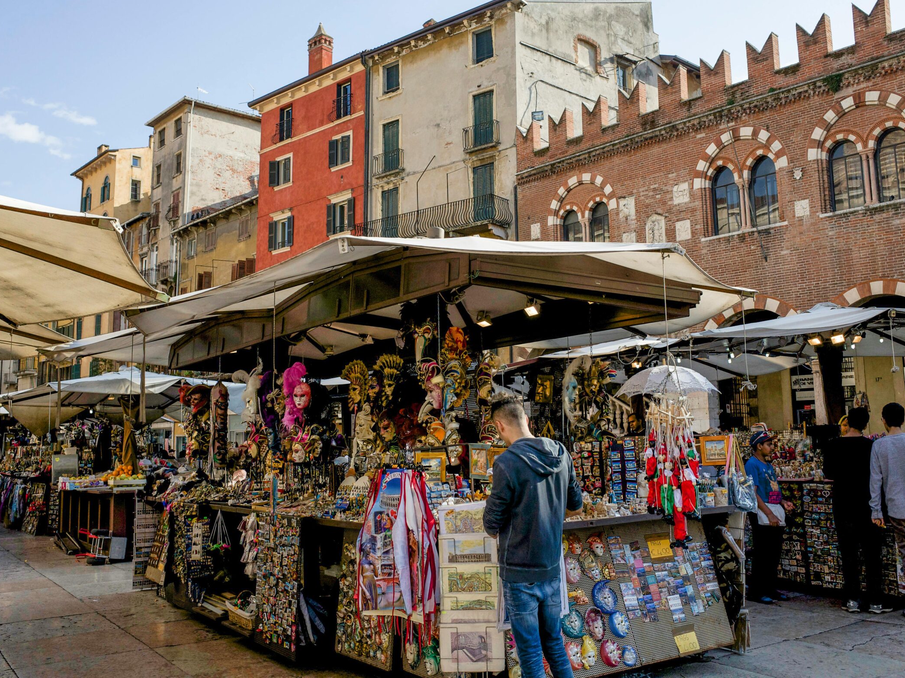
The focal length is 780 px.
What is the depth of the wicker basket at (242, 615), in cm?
657.0
